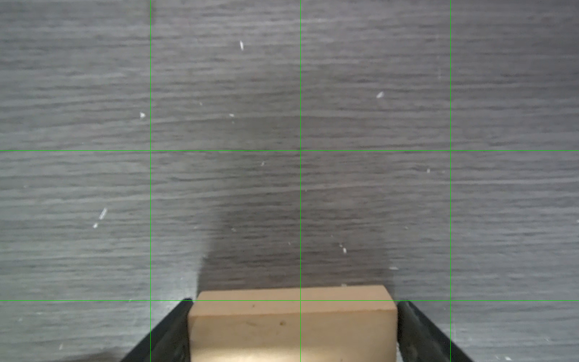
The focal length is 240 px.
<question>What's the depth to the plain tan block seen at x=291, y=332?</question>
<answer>9 cm.</answer>
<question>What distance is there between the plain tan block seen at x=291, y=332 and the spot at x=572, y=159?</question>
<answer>12 cm.</answer>
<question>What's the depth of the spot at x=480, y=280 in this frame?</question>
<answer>10 cm.</answer>
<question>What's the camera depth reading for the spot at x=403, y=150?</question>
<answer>9 cm.</answer>
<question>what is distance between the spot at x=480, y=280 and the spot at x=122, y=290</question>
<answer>15 cm.</answer>
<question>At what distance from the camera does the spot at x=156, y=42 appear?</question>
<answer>9 cm.</answer>
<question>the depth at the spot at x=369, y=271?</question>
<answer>10 cm.</answer>
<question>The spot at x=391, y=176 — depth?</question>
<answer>9 cm.</answer>
